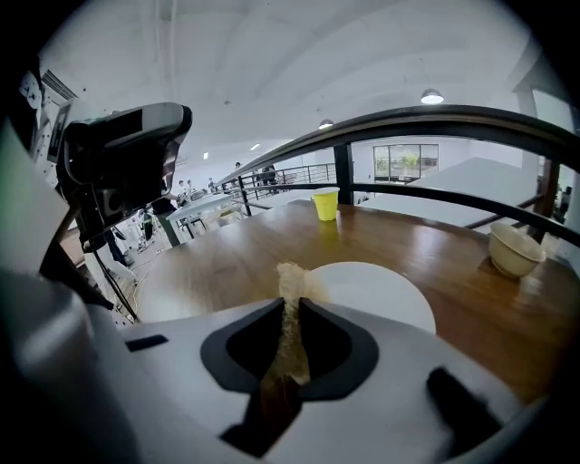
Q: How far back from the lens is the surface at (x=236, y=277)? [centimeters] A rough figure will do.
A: The depth is 21 cm.
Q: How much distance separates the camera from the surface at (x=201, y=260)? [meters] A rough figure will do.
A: Approximately 0.27 m.
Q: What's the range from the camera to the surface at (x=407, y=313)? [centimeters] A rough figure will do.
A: 10 cm from the camera.
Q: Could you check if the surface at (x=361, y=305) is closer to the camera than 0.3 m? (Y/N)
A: Y
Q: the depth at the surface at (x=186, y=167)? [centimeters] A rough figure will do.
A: It's about 420 cm away.
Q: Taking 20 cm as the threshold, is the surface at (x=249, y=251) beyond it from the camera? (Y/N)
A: Y
